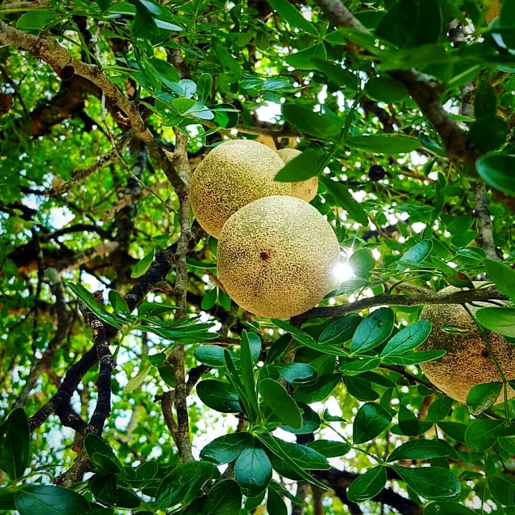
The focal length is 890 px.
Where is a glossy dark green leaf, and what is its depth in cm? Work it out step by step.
Position in the image: (383, 143)
Edges: (345, 142), (421, 144)
Apparent size = √((421 - 345)² + (144 - 142)²) = 76 px
Physical size ≈ 3.8 cm
Distance from the camera = focal length × physical size / apparent size = 890 × 3.8 / 76 = 44.5 cm
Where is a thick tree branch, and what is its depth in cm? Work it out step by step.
Position in the image: (405, 301)
Edges: (292, 318), (502, 293)
Apparent size = √((502 - 292)² + (318 - 293)²) = 211 px
Physical size ≈ 13.8 cm
Distance from the camera = focal length × physical size / apparent size = 890 × 13.8 / 211 = 58.2 cm
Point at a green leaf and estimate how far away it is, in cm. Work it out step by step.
Position in the image: (248, 371)
Edges: (243, 330), (254, 412)
Apparent size = √((254 - 243)² + (412 - 330)²) = 83 px
Physical size ≈ 4.4 cm
Distance from the camera = focal length × physical size / apparent size = 890 × 4.4 / 83 = 47.2 cm
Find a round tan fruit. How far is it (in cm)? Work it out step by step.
Position in the image: (277, 257)
Edges: (242, 307), (311, 205)
Apparent size = √((311 - 242)² + (307 - 205)²) = 123 px
Physical size ≈ 8.5 cm
Distance from the camera = focal length × physical size / apparent size = 890 × 8.5 / 123 = 61.5 cm
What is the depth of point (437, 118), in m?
0.381
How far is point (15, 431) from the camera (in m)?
0.458
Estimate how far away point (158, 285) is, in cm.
77.6
